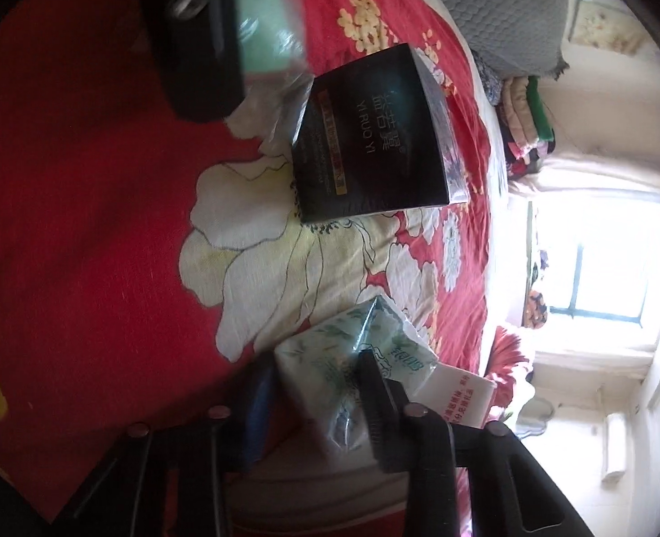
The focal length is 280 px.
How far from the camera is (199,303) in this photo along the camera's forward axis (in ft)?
0.26

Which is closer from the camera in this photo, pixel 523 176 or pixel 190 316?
pixel 190 316

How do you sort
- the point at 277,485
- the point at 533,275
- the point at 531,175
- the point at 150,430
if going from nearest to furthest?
the point at 150,430
the point at 277,485
the point at 531,175
the point at 533,275

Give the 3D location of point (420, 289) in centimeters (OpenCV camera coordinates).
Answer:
(7.0, 1.5, 20.7)

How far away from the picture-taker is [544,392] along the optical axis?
233.4cm

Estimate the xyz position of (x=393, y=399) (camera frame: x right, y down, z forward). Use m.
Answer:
(0.020, 0.040, 0.078)

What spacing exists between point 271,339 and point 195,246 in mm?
44

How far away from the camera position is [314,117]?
9.6 centimetres

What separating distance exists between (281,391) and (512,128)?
6.103ft

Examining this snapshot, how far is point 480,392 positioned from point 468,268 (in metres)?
0.32

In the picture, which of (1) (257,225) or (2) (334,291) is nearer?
(1) (257,225)

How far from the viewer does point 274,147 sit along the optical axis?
10.2 cm

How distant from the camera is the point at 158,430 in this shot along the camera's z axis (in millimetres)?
58

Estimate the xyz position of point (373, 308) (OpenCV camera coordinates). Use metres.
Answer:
(0.020, 0.018, 0.125)

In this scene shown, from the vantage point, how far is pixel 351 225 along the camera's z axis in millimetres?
141

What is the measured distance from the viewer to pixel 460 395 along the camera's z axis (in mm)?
110

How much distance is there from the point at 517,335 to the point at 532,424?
8.882ft

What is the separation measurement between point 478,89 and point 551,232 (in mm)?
2852

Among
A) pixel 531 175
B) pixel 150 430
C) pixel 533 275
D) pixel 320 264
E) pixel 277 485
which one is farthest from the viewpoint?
pixel 533 275

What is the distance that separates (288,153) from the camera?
10.6 centimetres

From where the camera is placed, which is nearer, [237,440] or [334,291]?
[237,440]

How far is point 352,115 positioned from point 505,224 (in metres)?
1.41

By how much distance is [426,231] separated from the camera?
0.22 metres
